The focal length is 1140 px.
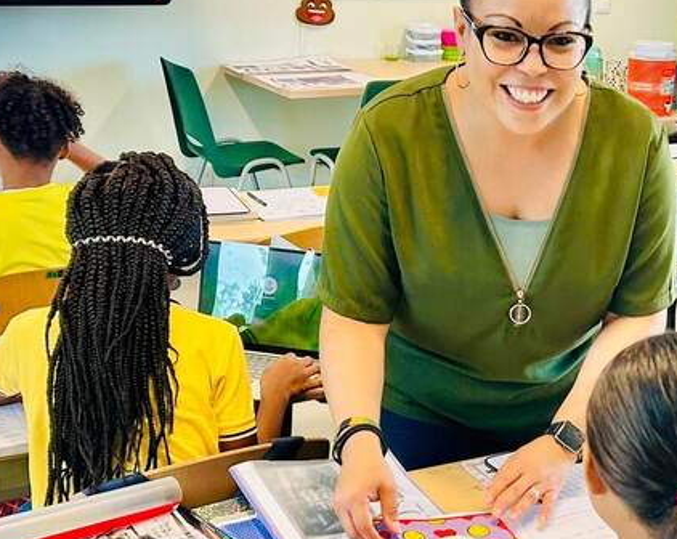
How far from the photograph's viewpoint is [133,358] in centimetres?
178

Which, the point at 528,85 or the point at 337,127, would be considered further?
the point at 337,127

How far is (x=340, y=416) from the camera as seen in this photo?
167cm

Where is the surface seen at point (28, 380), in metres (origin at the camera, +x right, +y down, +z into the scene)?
(-0.51, 0.18, 1.88)

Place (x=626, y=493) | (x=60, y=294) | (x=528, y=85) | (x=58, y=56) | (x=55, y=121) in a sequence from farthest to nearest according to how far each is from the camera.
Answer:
1. (x=58, y=56)
2. (x=55, y=121)
3. (x=60, y=294)
4. (x=528, y=85)
5. (x=626, y=493)

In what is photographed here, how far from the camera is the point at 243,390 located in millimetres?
1926

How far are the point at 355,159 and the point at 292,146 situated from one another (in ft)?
14.4

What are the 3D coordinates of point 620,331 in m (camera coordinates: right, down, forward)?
(0.43, 0.10, 1.73)

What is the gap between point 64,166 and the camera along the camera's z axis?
5.52m

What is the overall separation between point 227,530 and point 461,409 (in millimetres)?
445

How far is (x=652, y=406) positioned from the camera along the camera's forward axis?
43.7 inches

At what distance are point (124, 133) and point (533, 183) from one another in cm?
421

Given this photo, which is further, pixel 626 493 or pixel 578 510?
pixel 578 510

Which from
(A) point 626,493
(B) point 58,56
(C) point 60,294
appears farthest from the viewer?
(B) point 58,56

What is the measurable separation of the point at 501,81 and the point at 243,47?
14.4 ft

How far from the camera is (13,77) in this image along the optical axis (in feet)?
9.88

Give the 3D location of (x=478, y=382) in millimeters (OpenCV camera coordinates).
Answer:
(225, 181, 1800)

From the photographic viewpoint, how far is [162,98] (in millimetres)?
5665

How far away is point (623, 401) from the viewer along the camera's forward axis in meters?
1.13

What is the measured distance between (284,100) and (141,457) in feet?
14.0

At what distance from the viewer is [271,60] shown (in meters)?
5.87

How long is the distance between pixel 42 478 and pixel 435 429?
651 millimetres

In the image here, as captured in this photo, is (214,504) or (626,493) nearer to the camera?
(626,493)
